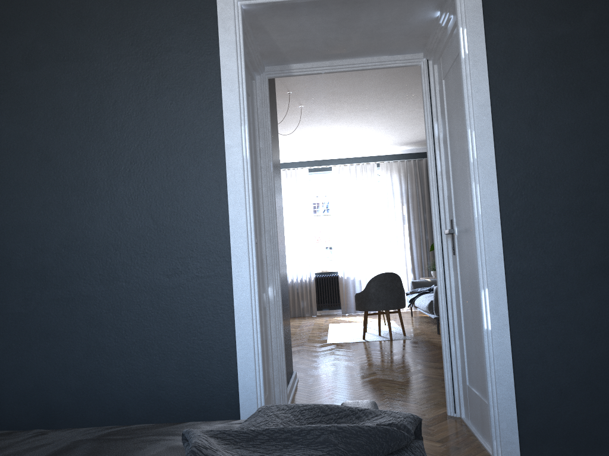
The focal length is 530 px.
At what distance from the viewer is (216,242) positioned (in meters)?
2.36

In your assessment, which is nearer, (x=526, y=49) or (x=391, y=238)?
(x=526, y=49)

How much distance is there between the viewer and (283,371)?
326cm

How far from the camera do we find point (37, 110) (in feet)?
8.03

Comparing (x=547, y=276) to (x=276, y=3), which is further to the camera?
(x=276, y=3)

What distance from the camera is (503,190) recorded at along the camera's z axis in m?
2.30

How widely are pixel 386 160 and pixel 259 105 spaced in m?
6.98

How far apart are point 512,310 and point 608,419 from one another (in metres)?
0.60

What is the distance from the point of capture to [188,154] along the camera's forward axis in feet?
7.85

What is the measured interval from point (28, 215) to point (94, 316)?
0.56 m

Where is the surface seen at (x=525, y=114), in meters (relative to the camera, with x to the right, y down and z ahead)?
(0.97, -0.54, 2.31)

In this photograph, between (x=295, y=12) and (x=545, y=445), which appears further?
(x=295, y=12)

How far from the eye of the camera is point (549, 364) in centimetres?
225

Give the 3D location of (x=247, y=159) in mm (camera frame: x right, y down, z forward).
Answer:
(-258, -346, 2369)

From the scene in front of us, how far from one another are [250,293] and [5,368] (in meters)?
1.18

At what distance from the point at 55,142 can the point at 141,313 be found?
890mm

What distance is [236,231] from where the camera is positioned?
2333 millimetres

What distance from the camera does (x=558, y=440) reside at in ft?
7.32

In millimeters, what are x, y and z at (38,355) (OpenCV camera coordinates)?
(-1203, 543, 2390)

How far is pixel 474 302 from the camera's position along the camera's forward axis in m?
2.71

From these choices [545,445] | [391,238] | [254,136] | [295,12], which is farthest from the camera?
[391,238]

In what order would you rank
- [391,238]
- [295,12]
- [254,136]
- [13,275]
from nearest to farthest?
[13,275] < [295,12] < [254,136] < [391,238]

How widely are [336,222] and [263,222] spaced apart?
6.66 metres
